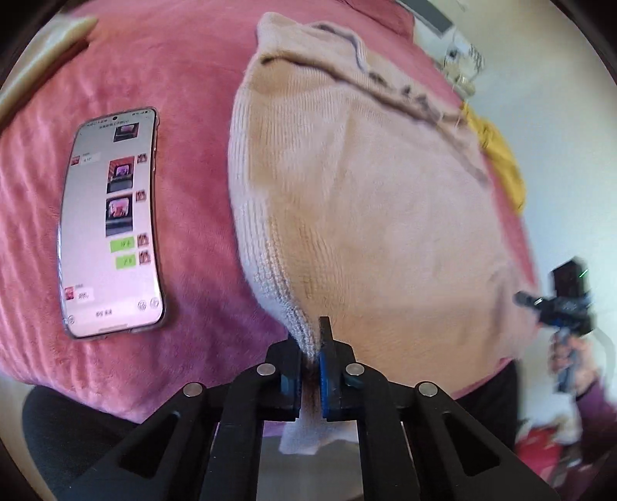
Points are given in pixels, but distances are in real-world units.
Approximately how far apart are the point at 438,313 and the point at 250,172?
8.26 inches

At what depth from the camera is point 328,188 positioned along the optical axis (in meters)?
0.182

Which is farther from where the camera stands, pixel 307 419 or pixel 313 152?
pixel 313 152

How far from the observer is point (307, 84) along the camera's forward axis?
7.55 inches

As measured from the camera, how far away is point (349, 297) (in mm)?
168

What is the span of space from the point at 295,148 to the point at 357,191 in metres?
0.064

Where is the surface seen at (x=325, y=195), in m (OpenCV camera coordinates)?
(0.011, -0.053, 0.179)

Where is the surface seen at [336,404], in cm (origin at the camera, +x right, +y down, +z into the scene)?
(0.9, 4.7, 6.9)

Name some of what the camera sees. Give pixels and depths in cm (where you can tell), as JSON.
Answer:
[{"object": "pink bedspread", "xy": [174, 58]}, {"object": "beige knit sweater", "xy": [366, 216], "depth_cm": 19.6}, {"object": "smartphone", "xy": [112, 220]}, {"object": "yellow garment", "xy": [501, 162]}]

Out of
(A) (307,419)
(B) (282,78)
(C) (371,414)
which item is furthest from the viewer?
(B) (282,78)

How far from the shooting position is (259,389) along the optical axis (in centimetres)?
7.0

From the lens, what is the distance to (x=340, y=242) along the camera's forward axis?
0.581 ft

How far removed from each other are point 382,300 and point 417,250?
0.227ft

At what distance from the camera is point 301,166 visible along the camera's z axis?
0.173 metres

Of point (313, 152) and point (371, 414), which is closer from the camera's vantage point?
point (371, 414)

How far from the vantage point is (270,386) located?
7.5cm

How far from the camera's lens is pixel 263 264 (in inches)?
4.18
